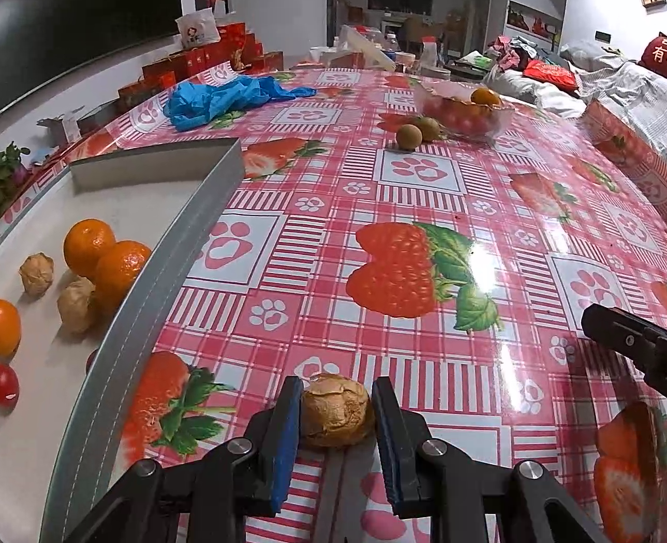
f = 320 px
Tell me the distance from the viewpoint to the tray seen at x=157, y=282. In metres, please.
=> 0.141 metres.
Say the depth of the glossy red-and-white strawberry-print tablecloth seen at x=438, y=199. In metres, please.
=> 0.230 metres.
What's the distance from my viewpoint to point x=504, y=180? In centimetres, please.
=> 26.3 centimetres.
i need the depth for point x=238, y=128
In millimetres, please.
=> 342 millimetres.
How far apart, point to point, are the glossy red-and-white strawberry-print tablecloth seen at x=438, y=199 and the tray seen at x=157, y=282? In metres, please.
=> 0.197 metres.
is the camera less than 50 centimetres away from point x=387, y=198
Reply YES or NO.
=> YES.
